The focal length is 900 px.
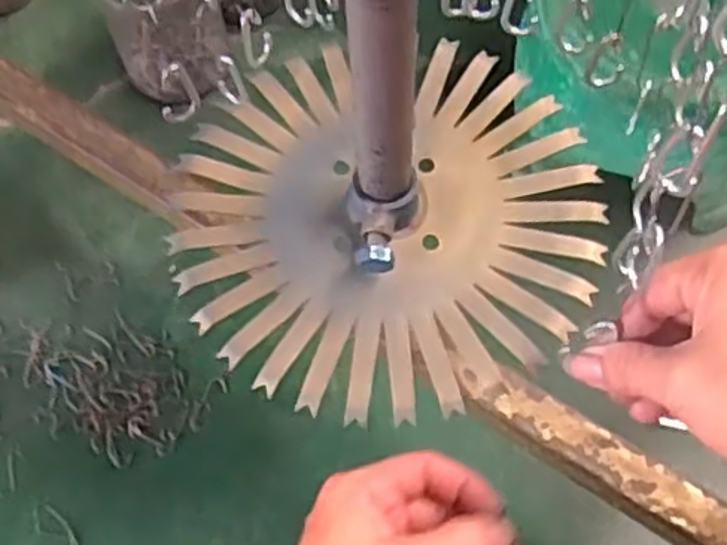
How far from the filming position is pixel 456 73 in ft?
1.575

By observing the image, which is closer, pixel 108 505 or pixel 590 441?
pixel 590 441

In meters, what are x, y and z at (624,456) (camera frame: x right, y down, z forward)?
(0.151, 0.107, 0.523)

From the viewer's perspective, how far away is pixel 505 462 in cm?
66.5

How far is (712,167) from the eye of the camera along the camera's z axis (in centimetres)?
70.3

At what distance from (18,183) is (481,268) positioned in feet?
1.694

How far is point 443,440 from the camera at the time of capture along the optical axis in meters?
0.671

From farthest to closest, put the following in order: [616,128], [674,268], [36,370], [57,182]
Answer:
1. [57,182]
2. [36,370]
3. [616,128]
4. [674,268]

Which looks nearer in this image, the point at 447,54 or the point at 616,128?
the point at 447,54

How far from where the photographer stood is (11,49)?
85.7 centimetres

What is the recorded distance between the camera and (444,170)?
0.451 meters

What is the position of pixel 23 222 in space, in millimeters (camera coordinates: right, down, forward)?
(-296, -43, 777)

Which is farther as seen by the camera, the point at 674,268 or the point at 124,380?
the point at 124,380

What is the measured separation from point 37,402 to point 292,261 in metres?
0.367

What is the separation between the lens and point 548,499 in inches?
25.99

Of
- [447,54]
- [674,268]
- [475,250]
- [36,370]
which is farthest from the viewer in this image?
[36,370]

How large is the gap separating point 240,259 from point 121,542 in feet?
1.118

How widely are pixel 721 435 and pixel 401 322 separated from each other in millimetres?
163

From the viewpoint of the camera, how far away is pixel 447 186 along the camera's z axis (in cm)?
44.6

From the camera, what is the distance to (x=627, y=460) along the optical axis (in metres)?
0.522

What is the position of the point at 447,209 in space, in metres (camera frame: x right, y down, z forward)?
(0.041, -0.031, 0.441)

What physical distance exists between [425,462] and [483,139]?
16.8 cm
